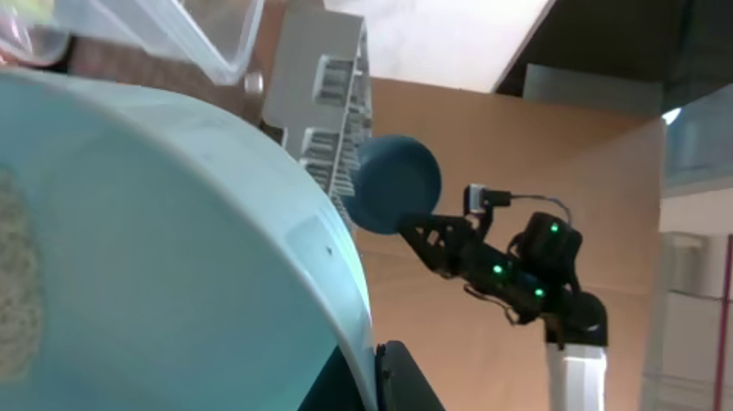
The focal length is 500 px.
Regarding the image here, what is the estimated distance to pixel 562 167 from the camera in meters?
1.123

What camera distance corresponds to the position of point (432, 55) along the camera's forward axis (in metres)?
0.993

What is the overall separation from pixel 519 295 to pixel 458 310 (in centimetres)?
53.5

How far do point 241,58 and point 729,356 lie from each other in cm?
312.0

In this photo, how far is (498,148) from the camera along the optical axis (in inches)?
44.51

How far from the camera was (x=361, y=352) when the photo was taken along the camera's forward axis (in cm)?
7.7

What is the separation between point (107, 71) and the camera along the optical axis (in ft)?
0.932

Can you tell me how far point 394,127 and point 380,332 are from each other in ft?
1.535

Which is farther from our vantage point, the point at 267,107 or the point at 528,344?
the point at 528,344

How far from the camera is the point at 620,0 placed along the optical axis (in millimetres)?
1006

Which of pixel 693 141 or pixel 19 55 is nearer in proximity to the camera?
pixel 19 55

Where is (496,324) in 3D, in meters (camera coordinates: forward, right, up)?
(1.132, 0.294, -0.269)

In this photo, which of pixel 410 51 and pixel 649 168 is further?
pixel 649 168

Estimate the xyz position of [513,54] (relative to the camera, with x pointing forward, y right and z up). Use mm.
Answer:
(942, 281, 290)

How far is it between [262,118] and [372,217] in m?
0.374

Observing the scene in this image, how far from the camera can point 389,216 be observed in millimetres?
927

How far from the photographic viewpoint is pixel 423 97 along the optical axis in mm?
1146
